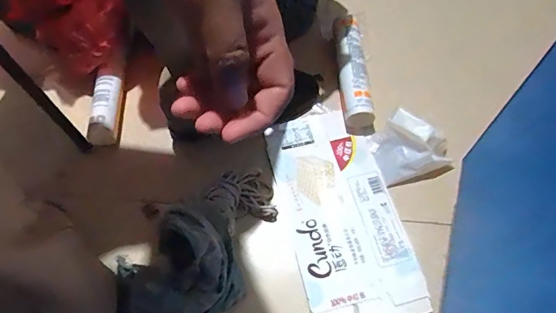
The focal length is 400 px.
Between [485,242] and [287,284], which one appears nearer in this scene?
[485,242]

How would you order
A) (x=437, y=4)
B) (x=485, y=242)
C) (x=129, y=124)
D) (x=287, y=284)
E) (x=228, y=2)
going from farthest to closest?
(x=129, y=124) > (x=437, y=4) > (x=287, y=284) > (x=485, y=242) > (x=228, y=2)

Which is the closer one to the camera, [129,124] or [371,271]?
[371,271]

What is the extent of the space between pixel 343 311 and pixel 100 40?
57.6cm

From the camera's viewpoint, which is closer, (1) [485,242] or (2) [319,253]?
(1) [485,242]

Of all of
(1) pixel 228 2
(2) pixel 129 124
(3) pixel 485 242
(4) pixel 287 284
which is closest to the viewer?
(1) pixel 228 2

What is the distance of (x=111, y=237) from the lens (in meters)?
0.601

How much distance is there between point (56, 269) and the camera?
0.372m

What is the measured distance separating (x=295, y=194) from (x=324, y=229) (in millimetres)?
70

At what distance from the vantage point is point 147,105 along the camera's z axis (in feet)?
2.483

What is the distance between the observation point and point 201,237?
1.554 feet

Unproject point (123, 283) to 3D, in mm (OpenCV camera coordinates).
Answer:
(-217, 179, 558)

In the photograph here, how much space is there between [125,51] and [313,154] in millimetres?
413

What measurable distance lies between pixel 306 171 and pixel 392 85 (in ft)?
0.961

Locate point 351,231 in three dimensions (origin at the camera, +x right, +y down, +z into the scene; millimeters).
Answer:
(109, 111, 596)

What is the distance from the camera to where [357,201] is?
624mm

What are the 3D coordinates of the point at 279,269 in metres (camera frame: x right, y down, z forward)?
(0.001, 0.164, 0.576)

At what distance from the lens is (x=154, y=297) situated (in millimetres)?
515

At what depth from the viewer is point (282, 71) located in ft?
0.770

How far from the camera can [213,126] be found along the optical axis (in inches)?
9.26

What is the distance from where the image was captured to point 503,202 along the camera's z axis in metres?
0.462

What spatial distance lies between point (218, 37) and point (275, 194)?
1.453 ft

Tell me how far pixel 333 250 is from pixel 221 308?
0.585ft
